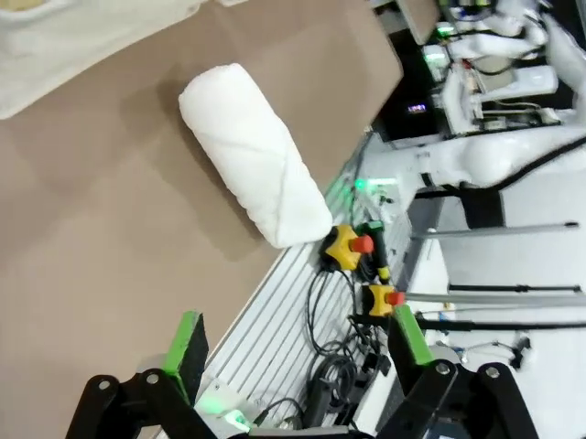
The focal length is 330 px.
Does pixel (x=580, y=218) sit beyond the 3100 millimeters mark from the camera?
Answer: No
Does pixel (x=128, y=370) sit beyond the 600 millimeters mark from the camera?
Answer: No
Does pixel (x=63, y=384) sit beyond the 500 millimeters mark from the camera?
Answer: No
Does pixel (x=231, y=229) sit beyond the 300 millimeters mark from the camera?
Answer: Yes
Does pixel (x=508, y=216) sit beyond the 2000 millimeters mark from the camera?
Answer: Yes
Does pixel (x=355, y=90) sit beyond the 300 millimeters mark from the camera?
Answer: Yes
